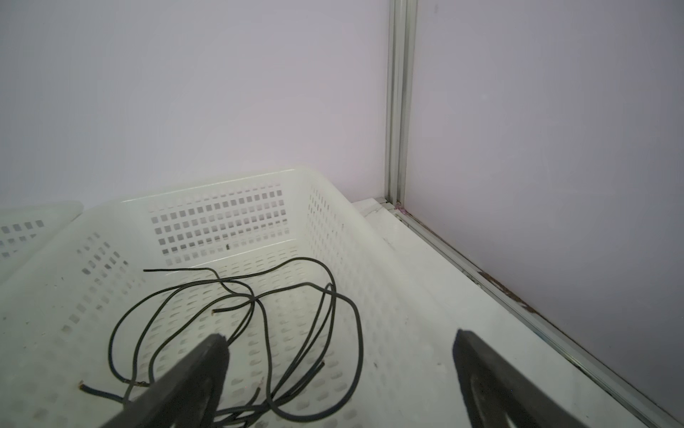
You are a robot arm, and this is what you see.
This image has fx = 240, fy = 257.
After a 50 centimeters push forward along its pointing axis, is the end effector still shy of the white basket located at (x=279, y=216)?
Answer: No.
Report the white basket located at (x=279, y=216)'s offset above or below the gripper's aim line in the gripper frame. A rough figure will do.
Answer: You'd move 8 centimeters down.
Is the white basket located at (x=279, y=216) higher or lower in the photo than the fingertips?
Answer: In the photo, the white basket located at (x=279, y=216) appears higher than the fingertips.
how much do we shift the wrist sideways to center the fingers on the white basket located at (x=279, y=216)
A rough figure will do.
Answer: Estimate: 8 centimeters to the left.
